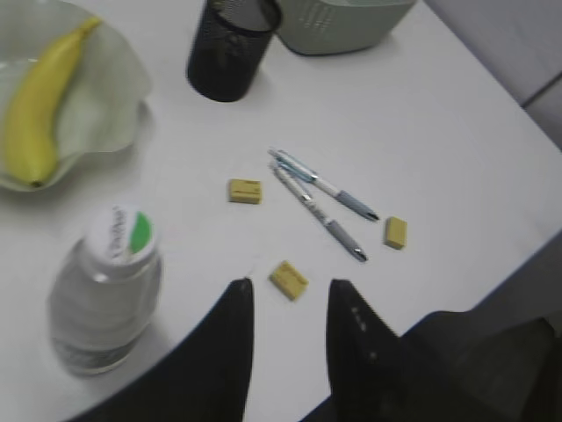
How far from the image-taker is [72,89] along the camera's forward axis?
0.42m

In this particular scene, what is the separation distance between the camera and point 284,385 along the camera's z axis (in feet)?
1.16

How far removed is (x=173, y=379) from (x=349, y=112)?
53.0cm

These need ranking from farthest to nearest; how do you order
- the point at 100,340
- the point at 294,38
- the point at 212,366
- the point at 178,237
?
1. the point at 294,38
2. the point at 178,237
3. the point at 100,340
4. the point at 212,366

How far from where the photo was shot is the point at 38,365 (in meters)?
0.30

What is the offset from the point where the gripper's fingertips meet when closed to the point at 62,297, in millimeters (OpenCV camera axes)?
(-116, 18, 106)

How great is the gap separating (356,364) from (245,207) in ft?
1.15

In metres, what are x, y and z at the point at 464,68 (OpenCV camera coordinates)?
(0.311, -0.215, 0.740)

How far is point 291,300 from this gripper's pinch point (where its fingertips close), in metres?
0.28

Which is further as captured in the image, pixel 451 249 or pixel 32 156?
pixel 451 249

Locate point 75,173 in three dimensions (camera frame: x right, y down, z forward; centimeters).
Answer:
(-18.3, -1.9, 38.7)

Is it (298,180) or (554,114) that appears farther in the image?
(554,114)

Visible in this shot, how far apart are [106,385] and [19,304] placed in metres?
0.09

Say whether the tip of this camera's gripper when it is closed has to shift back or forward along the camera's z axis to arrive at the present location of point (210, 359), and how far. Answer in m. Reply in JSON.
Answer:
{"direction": "back", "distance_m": 0.041}

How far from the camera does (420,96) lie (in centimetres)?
64.9

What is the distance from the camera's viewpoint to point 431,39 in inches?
29.78

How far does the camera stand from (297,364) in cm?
36.5

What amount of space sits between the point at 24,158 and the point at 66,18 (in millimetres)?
177

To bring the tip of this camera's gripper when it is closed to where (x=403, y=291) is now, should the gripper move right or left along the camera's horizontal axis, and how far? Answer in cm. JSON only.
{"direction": "right", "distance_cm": 12.3}

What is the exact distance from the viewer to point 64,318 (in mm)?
232

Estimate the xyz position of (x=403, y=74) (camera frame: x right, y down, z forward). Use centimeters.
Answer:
(18.7, -18.5, 66.6)

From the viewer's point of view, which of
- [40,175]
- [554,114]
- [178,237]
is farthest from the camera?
[554,114]

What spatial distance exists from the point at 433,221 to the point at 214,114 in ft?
0.94

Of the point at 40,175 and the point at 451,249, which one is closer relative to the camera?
the point at 40,175

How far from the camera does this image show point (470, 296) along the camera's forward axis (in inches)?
18.66

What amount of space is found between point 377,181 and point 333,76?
0.578 feet

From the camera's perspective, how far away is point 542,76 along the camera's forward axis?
0.72 metres
